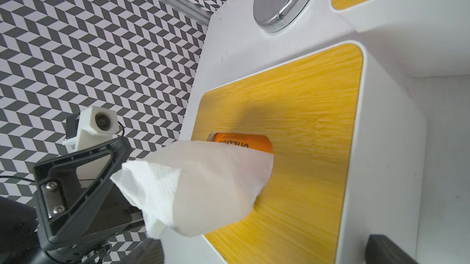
What's the planar correction from the current tool axis to the orange pack @ (x=256, y=141)? right by 0.5 cm, up by 1.2 cm
After going 3 cm forward, am I still short of the orange pack @ (x=256, y=141)? Answer yes or no. yes
